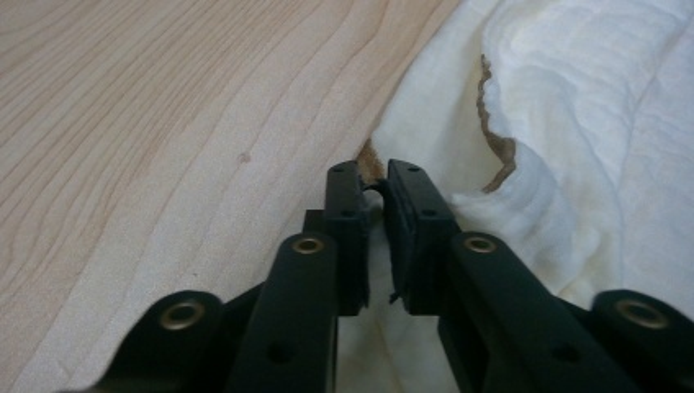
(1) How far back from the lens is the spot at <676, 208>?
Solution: 11.5cm.
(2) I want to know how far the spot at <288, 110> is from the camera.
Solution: 12.9cm.
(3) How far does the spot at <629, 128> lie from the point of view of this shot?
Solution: 11.6cm.
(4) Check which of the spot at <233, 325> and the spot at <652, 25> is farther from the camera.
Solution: The spot at <652, 25>.
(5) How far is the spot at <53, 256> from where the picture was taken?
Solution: 11.2cm.
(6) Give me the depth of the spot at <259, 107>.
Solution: 12.9cm.
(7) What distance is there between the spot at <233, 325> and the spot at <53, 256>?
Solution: 8.9cm.
